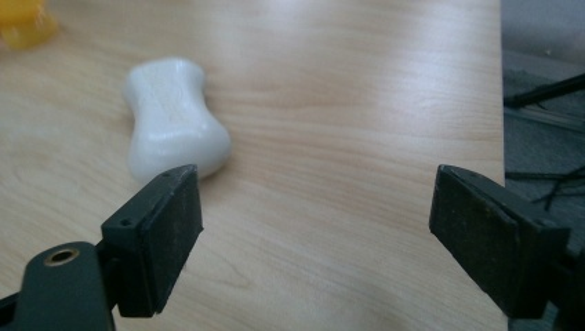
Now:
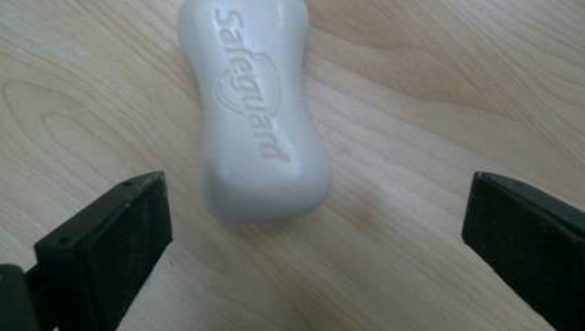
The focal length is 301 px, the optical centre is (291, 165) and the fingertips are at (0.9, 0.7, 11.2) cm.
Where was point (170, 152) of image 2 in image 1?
[114, 170]
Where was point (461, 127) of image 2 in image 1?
[328, 115]
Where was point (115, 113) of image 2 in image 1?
[73, 156]
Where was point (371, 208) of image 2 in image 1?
[276, 173]
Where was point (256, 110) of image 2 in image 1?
[166, 101]
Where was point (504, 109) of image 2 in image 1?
[353, 101]
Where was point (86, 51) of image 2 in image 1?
[58, 128]
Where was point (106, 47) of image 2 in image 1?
[73, 124]
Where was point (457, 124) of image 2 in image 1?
[324, 115]
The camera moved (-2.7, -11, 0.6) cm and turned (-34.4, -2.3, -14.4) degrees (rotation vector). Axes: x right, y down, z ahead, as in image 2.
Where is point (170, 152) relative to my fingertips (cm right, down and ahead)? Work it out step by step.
In image 1: (114, 170)
Lens distortion: small
Corrected for the turn = (114, 170) rotated by (34.4, 2.3, 14.4) degrees = (120, -88)
Disparity in y = -88 - 152 = -240 px
Pixels from centre = -88 - 165 = -253 px
Depth = (focal length * move down - pixels from centre * move ahead) / disparity = (301 * (-11) - (-253) * 0.6) / (-240) = (-3311 - (-151.8)) / (-240) = -3159.2 / (-240) = 13.2 cm
Right of the camera = (x - centre x) * depth / focal length = (170 - 291) * 13.2 / 301 = -5.3 cm
Down from the camera = (y - centre y) * depth / focal length = (152 - 165) * 13.2 / 301 = -0.6 cm
Offset = (right, down, depth) - fingertips = (-5.3, -0.6, 13.2) - (0.9, 0.7, 11.2) = (-6.2, -1.3, 2.0) cm
Between the fingers? no
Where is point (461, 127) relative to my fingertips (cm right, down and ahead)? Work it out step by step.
In image 1: (328, 115)
Lens distortion: small
Corrected for the turn = (328, 115) rotated by (34.4, 2.3, 14.4) degrees = (400, -103)
Disparity in y = -103 - 127 = -230 px
Pixels from centre = -103 - 165 = -268 px
Depth = (focal length * move down - pixels from centre * move ahead) / disparity = (301 * (-11) - (-268) * 0.6) / (-230) = (-3311 - (-160.8)) / (-230) = -3150.2 / (-230) = 13.7 cm
Right of the camera = (x - centre x) * depth / focal length = (461 - 291) * 13.7 / 301 = 7.7 cm
Down from the camera = (y - centre y) * depth / focal length = (127 - 165) * 13.7 / 301 = -1.7 cm
Offset = (right, down, depth) - fingertips = (7.7, -1.7, 13.7) - (0.9, 0.7, 11.2) = (6.8, -2.4, 2.5) cm
Between the fingers? no
